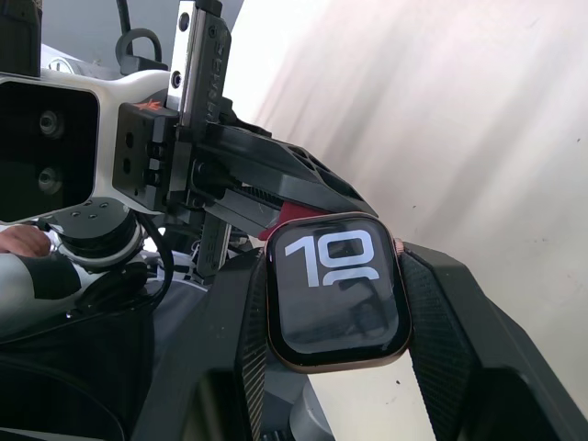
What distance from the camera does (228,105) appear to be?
14.4 centimetres

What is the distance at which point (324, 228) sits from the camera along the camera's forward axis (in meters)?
0.094

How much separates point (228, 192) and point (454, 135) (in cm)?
12.1

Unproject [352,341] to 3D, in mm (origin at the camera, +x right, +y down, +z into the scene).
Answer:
(13, 28, 81)

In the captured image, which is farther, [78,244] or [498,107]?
[78,244]

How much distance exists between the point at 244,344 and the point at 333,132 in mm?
233

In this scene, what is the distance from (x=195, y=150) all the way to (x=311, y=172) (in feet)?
0.161

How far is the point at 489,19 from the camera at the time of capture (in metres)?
0.181

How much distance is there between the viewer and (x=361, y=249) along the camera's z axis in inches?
3.59

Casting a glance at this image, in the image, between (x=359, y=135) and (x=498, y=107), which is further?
(x=359, y=135)

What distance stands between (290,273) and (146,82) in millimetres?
101

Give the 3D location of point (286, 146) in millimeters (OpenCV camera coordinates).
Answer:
(-3, -23, 116)

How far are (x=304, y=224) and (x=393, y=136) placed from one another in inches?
5.70

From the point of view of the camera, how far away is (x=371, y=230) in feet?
0.306

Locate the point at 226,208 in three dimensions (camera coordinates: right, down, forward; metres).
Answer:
(-0.025, -0.004, 0.133)

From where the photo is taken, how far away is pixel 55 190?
4.47 inches

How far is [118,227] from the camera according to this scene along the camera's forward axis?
11.16 inches

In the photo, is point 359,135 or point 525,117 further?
point 359,135

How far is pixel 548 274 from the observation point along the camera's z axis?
0.131 metres

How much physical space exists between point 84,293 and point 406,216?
0.859 feet

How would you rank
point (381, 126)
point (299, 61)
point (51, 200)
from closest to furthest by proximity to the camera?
point (51, 200), point (381, 126), point (299, 61)

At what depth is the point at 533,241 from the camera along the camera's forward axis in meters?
0.138

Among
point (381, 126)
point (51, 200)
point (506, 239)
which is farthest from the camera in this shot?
point (381, 126)
